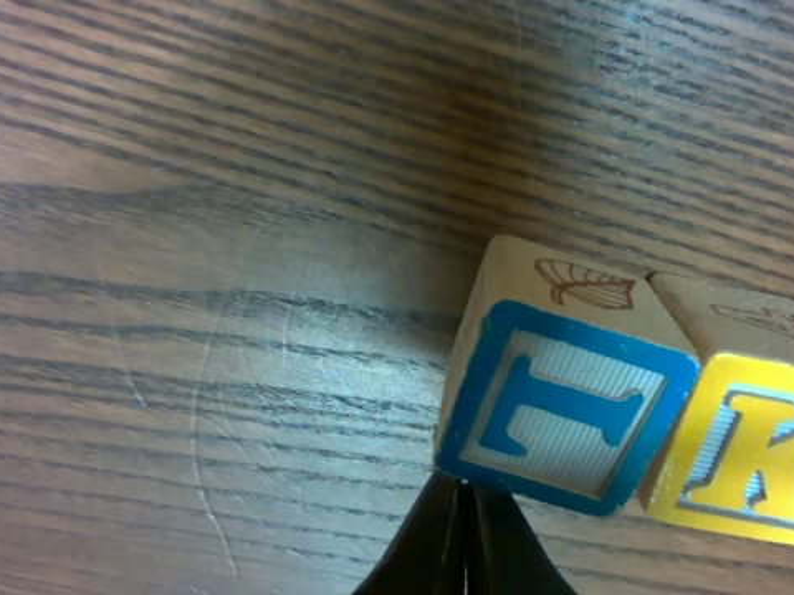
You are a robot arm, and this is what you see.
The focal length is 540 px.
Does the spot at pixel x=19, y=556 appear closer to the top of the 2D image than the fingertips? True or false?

False

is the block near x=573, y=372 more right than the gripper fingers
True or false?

True

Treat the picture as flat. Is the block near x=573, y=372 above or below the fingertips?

Above

